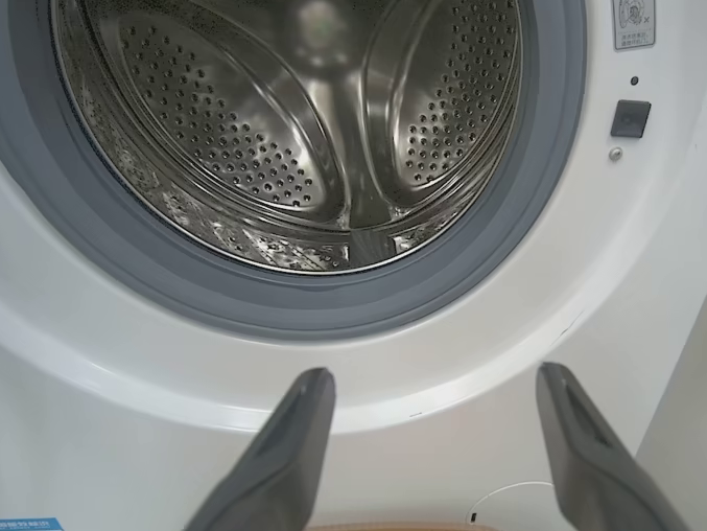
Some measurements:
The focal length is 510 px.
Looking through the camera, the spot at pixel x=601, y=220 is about 33.1 centimetres away.
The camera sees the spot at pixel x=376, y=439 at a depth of 43.8 centimetres.
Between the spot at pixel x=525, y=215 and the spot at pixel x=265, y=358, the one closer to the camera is the spot at pixel x=525, y=215.
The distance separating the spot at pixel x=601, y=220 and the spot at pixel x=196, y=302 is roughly 28.8 centimetres.
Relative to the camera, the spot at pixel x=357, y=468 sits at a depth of 46.2 centimetres.
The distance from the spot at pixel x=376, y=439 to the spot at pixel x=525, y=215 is 23.4 centimetres.
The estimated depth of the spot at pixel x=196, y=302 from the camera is 38.4 centimetres.
